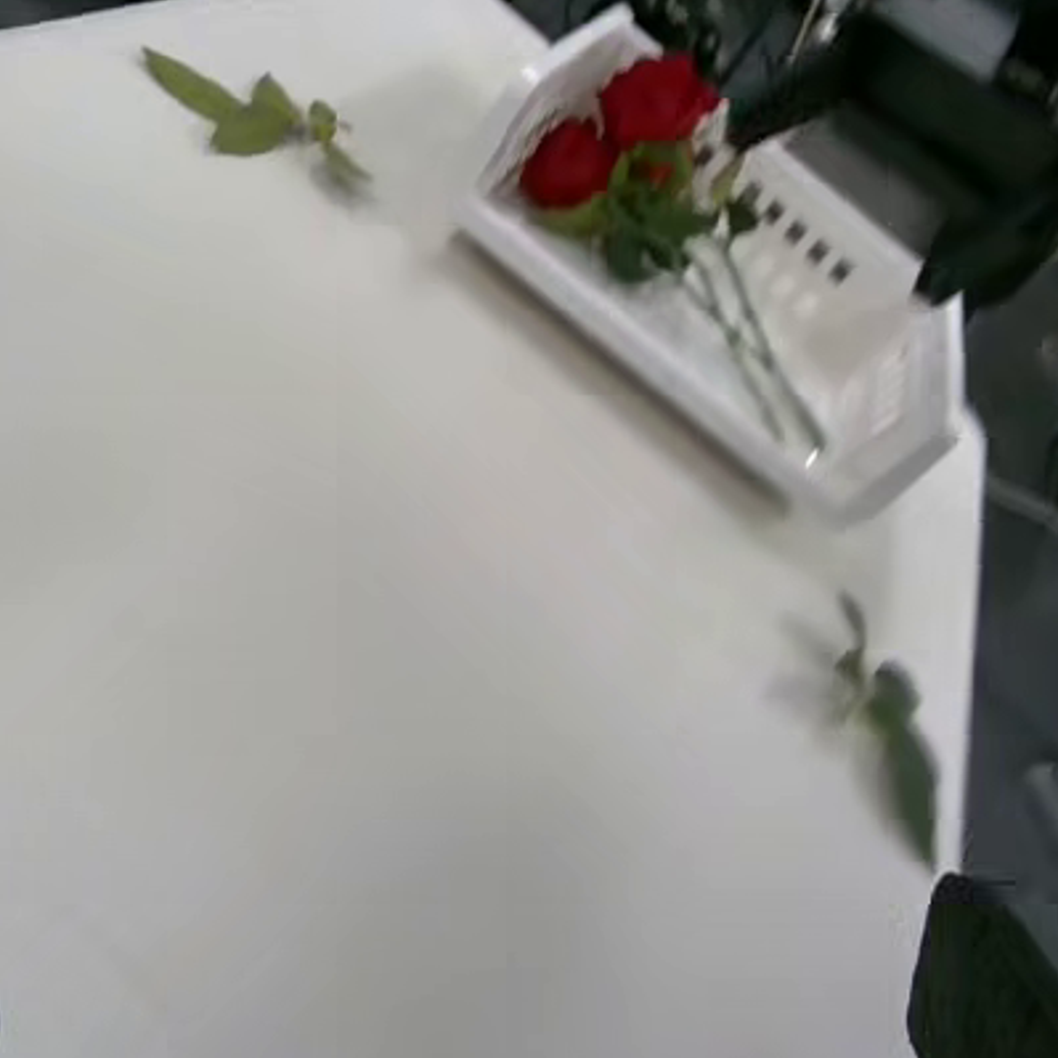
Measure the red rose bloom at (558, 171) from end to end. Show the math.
True span ≈ 7.2 cm
Endpoints: (525, 197), (604, 138)
Span in the image = √((604 − 525)² + (197 − 138)²) = 99 px
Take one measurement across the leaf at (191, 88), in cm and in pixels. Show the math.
True span ≈ 6.3 cm
Endpoints: (145, 61), (231, 112)
Span in the image = √((231 − 145)² + (112 − 61)²) = 100 px
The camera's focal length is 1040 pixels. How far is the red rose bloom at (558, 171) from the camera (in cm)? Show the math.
Distance = focal length × true span / span in the image = 1040 × 7.2 / 99 = 75.6 cm
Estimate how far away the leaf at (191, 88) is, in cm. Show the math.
Distance = focal length × true span / span in the image = 1040 × 6.3 / 100 = 65.5 cm
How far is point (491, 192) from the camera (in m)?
0.75
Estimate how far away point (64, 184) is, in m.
0.55
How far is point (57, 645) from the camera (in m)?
0.39
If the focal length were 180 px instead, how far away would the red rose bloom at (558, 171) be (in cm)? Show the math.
Distance = focal length × true span / span in the image = 180 × 7.2 / 99 = 13.1 cm
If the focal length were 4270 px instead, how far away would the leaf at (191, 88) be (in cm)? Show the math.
Distance = focal length × true span / span in the image = 4270 × 6.3 / 100 = 269.0 cm
